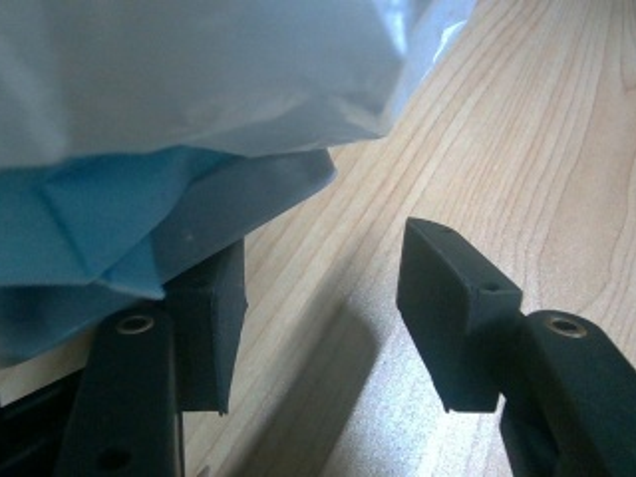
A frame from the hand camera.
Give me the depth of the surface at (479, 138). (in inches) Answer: The surface at (479, 138) sits about 6.2 inches away.
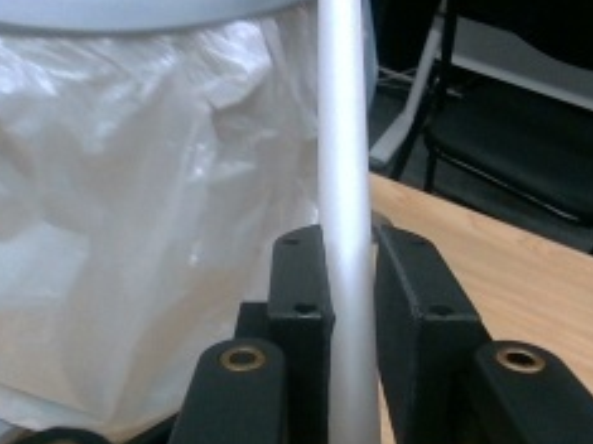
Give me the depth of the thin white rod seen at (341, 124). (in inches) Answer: The thin white rod seen at (341, 124) sits about 4.9 inches away.
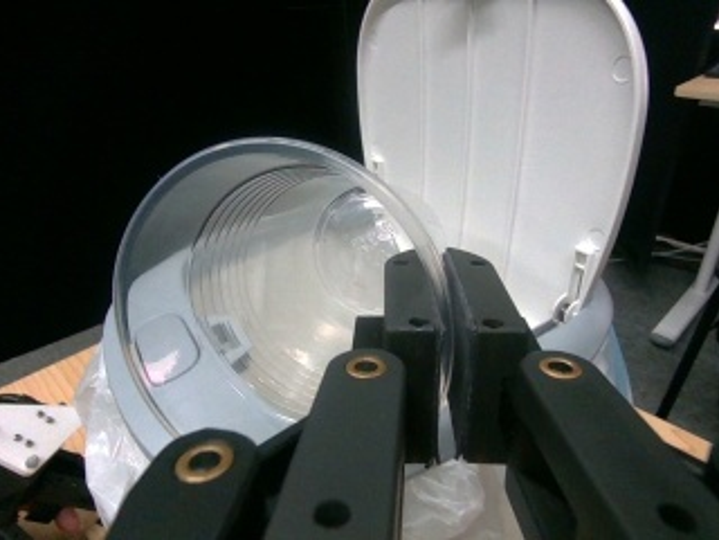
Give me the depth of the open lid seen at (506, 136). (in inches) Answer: The open lid seen at (506, 136) sits about 8.1 inches away.
